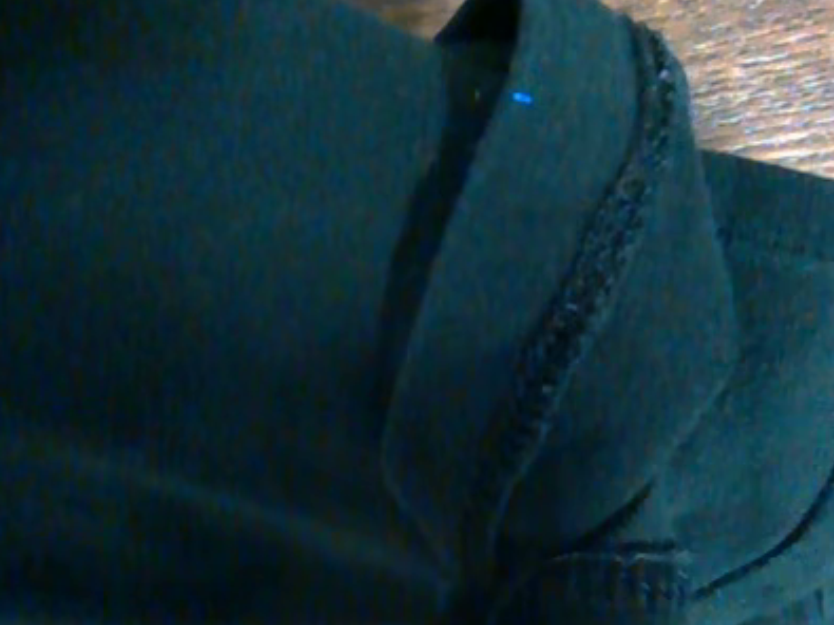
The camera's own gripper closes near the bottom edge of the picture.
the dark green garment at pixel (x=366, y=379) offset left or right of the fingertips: Left: 1.7 centimeters
